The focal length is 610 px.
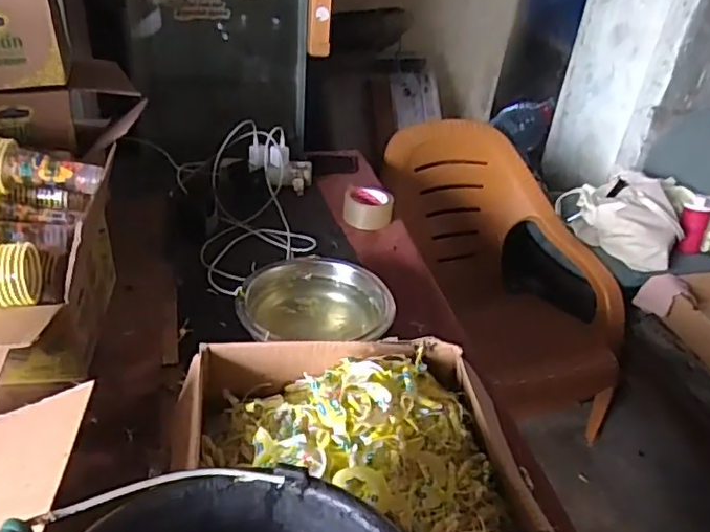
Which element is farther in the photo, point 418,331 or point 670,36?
point 670,36

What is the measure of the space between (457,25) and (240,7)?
0.74 m

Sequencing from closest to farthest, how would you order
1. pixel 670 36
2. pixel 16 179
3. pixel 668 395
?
pixel 16 179
pixel 668 395
pixel 670 36

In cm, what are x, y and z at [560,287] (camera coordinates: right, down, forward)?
(55.9, 5.8, 165.4)

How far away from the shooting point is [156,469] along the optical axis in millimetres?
694

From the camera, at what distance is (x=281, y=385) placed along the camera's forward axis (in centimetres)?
74.9

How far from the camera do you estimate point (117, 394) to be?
81.7 cm

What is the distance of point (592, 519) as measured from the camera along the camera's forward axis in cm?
140.5

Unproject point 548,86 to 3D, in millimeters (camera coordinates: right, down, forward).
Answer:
(849, -789, 2677)

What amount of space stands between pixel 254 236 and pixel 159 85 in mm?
759

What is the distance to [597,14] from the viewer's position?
232.9cm

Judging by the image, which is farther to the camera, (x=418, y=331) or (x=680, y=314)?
(x=680, y=314)

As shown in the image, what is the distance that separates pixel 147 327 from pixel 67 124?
0.42 metres

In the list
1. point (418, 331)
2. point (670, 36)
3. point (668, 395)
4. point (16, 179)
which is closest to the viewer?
point (16, 179)

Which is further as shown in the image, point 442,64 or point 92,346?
point 442,64

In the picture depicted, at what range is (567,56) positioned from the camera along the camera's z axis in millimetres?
2549

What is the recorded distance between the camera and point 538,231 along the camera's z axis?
1.71 m

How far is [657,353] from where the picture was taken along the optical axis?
1468 millimetres

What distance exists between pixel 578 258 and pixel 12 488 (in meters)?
1.42

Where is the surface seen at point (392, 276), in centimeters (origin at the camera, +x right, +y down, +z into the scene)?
(6.4, 1.9, 105.1)

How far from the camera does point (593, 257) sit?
1606 mm

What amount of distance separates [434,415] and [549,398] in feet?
3.61

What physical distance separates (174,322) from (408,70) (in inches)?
57.04
